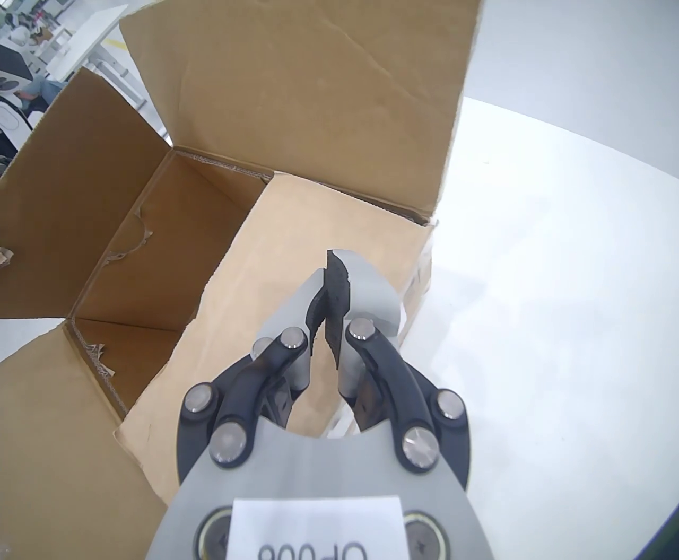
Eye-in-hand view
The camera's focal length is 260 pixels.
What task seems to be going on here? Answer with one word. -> Folding
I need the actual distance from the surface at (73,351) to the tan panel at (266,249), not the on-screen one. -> 23.0 cm.
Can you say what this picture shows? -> A grey and black two-fingered gripper is held over a brown cardboard box with its flaps partly open, on a white surface.
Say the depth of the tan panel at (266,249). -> 18.1 cm.
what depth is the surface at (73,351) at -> 23.4 cm.
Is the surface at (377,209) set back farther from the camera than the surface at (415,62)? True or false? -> True.
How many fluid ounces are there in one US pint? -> There are 16 US fluid ounces in one US pint.
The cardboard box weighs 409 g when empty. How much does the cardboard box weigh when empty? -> The empty cardboard box weighs 409 g.
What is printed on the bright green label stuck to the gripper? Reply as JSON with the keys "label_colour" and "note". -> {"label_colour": "white", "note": "The label on the gripper is white, not green, and has dark upside-down characters that are partly cut off."}
